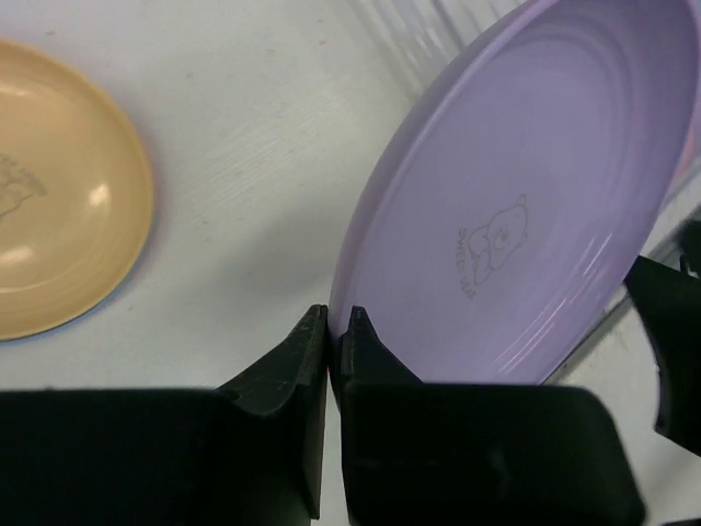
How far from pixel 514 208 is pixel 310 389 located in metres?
0.148

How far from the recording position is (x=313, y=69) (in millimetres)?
390

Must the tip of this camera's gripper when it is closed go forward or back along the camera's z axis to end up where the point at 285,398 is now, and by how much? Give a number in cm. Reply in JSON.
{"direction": "back", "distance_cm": 7.9}

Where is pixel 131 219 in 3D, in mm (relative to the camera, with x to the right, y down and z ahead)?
(-171, -38, 328)

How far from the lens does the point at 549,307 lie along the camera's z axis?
236mm

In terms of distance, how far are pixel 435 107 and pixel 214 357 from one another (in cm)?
32.4

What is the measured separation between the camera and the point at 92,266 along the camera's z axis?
1.070 feet

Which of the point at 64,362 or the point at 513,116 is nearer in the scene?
the point at 513,116

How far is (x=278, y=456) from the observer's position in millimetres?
56

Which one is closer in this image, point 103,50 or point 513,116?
point 513,116

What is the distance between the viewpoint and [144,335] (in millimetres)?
356

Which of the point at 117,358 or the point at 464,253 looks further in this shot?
the point at 117,358

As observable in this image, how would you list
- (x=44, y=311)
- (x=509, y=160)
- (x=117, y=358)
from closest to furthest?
(x=509, y=160), (x=44, y=311), (x=117, y=358)

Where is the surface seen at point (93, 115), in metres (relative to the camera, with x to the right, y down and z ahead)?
(-0.199, -0.118, 0.325)

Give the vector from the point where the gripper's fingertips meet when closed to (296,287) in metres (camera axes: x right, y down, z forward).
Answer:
(-0.047, 0.001, 0.248)

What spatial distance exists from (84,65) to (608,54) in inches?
14.08

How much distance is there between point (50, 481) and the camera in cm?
3.0

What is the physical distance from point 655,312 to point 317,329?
25.7cm

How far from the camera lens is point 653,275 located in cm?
27.6

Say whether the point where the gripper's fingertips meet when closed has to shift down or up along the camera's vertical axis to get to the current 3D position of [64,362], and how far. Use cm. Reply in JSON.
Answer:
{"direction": "down", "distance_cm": 5.8}

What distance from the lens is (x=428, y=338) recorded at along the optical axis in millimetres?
204

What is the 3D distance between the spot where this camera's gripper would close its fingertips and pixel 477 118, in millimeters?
90

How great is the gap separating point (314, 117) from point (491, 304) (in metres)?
0.255

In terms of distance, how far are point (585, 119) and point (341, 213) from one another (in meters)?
0.248

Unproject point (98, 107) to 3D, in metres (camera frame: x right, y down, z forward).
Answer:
(-0.193, -0.122, 0.320)

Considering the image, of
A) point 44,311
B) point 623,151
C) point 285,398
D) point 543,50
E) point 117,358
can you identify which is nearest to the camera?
point 285,398

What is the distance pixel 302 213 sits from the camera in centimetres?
39.5
